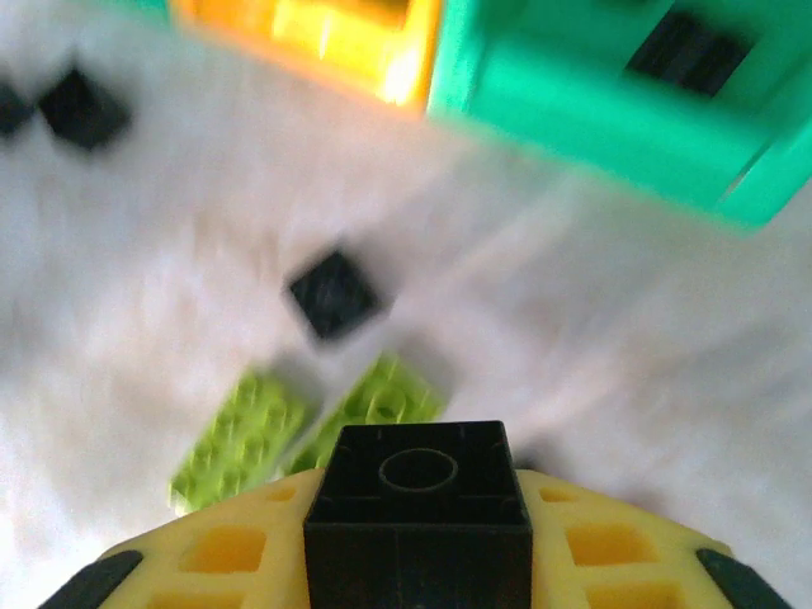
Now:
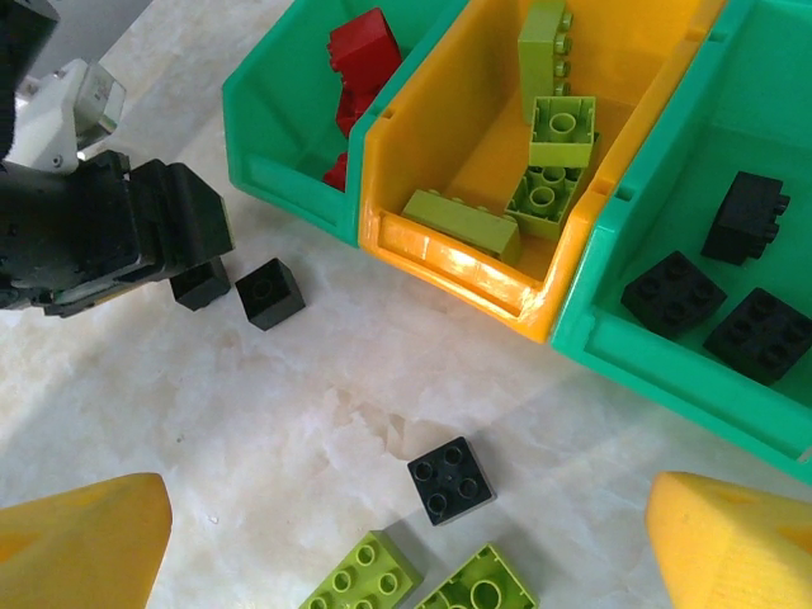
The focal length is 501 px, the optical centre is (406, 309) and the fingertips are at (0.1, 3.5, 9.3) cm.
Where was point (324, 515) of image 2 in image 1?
[201, 360]
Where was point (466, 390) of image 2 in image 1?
[346, 190]
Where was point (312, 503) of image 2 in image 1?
[187, 349]
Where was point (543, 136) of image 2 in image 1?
out of view
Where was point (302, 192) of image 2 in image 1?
out of view
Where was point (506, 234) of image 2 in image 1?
out of view
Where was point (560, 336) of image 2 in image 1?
[438, 94]
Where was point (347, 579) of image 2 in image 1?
[229, 426]
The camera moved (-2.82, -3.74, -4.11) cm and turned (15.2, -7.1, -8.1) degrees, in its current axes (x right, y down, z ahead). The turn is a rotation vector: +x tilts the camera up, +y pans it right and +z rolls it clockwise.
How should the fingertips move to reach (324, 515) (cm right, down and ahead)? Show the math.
Match in image 1: (201, 360)
Lens distortion: small
With the camera's turn undone = (201, 360) rotated by (-15.2, 7.1, 8.1) degrees = (247, 469)
Shift in x = 247 - 324 = -77 px
Pixels from centre = 247 - 406 = -159 px
Depth = (focal length * move right - pixels from centre * move ahead) / shift = (501 * (-2.82) - (-159) * (-4.11)) / (-77) = (-1412.82 - 653.49) / (-77) = -2066.31 / (-77) = 26.8 cm
Right of the camera = (x - centre x) * depth / focal length = (324 - 406) * 26.8 / 501 = -4.4 cm
Down from the camera = (y - centre y) * depth / focal length = (515 - 309) * 26.8 / 501 = 11.0 cm
Offset = (right, down, depth) - fingertips = (-4.4, 11.0, 26.8) - (0.1, 3.5, 9.3) = (-4.5, 7.5, 17.5) cm
Between the fingers? no
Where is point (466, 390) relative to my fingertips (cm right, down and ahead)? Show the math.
Match in image 1: (346, 190)
Lens distortion: small
With the camera's turn undone = (346, 190) rotated by (-15.2, 7.1, 8.1) degrees = (417, 322)
Shift in y = 322 - 390 = -68 px
Pixels from centre = 322 - 309 = 13 px
Depth = (focal length * move down - pixels from centre * move ahead) / shift = (501 * (-3.74) - 13 * (-4.11)) / (-68) = (-1873.74 - (-53.43)) / (-68) = -1820.31 / (-68) = 26.8 cm
Right of the camera = (x - centre x) * depth / focal length = (466 - 406) * 26.8 / 501 = 3.2 cm
Down from the camera = (y - centre y) * depth / focal length = (390 - 309) * 26.8 / 501 = 4.3 cm
Offset = (right, down, depth) - fingertips = (3.2, 4.3, 26.8) - (0.1, 3.5, 9.3) = (3.1, 0.8, 17.5) cm
Between the fingers? no
